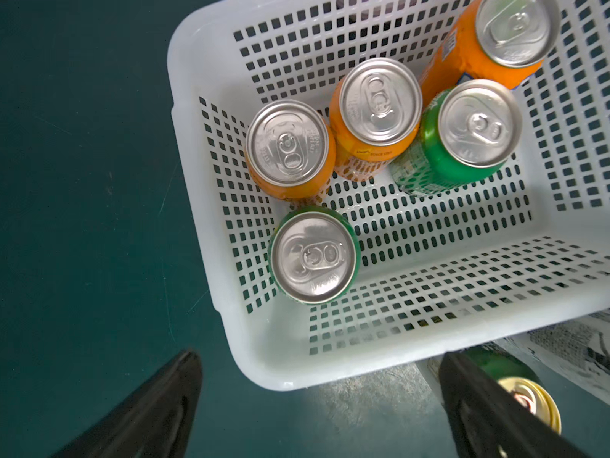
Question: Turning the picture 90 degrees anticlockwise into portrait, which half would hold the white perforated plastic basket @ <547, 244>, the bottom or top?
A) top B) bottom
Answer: A

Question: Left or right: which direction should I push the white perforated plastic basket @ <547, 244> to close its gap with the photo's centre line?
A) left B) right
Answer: A

